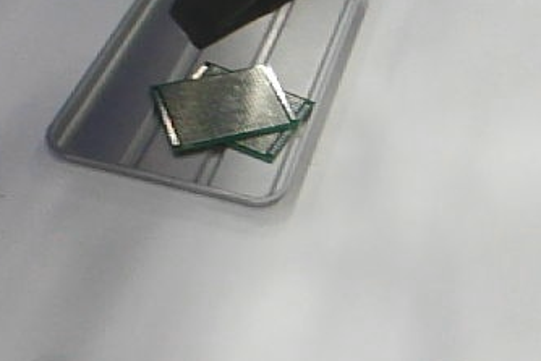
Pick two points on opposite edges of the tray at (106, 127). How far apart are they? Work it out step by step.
True span ≈ 15.2 cm
Edge pixels: (107, 41), (327, 109)
Span in pixels = √((327 − 107)² + (109 − 41)²) = 230 px
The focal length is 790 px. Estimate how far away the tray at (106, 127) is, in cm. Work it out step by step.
Depth = focal length × true span / span in pixels = 790 × 15.2 / 230 = 52.2 cm
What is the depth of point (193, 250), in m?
0.43
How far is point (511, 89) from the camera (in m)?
0.53
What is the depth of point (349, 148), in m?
0.49
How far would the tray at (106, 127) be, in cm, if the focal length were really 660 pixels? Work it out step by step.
Depth = focal length × true span / span in pixels = 660 × 15.2 / 230 = 43.6 cm
